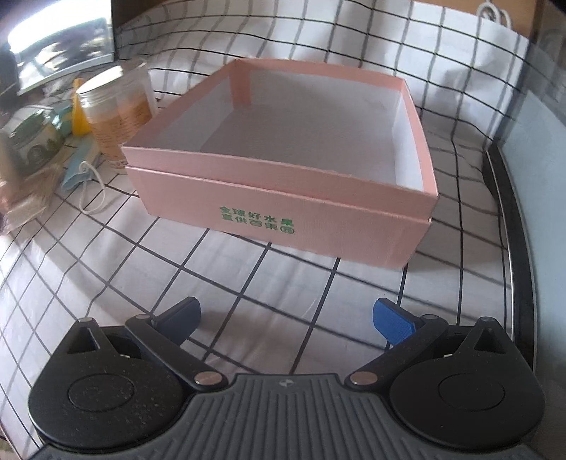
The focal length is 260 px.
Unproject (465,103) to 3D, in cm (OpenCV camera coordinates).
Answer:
(21.0, -15.4, 22.3)

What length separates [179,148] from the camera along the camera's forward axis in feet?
0.628

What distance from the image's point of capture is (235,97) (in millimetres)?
259

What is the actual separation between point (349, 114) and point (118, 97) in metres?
0.226

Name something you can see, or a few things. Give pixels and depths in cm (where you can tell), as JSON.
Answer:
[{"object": "green-labelled jar", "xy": [32, 140]}, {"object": "empty pink box", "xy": [283, 209], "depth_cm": 13.1}, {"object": "tan label", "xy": [119, 117], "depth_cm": 17.1}, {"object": "blue face mask", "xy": [76, 175], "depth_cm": 20.1}]

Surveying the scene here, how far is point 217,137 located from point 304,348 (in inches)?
8.06

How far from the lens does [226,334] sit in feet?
0.419

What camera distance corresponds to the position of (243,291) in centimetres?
14.3

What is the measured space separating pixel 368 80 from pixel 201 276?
233mm

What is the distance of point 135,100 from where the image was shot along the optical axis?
6.75 inches

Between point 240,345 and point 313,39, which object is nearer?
point 240,345

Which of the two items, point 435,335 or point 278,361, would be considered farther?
point 278,361

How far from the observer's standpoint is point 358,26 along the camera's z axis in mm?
230

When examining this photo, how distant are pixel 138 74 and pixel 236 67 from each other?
115 mm

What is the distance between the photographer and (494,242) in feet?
0.524

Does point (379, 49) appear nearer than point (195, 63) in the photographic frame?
Yes

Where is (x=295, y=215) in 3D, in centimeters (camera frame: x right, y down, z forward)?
(0.4, -1.0, 13.2)

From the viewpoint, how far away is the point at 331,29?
0.239 m
